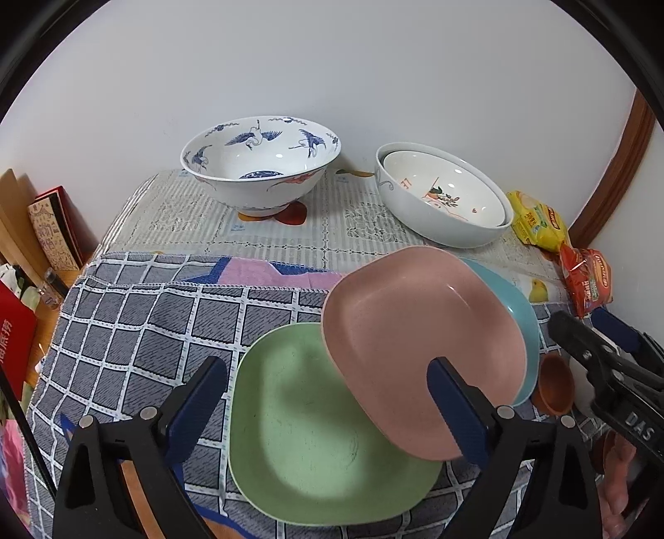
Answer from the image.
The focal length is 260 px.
(1) How far off is the blue-patterned bowl located at x=262, y=166 from whoever took this picture?
Solution: 31.5 cm
(2) In this picture, how far from the camera is the green plate located at x=316, y=448?
Solution: 15.6 cm
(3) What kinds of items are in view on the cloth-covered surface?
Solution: Plates, bowls, snack packets and a small brown cup
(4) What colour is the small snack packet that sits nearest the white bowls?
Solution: It is yellow.
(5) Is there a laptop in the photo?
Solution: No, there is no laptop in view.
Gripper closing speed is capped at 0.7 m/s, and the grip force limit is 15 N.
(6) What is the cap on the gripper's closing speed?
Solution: 0.7 m/s
(7) Distance from the pink plate located at x=419, y=348 to the checked cloth located at x=145, y=324?
Solution: 21.8 cm
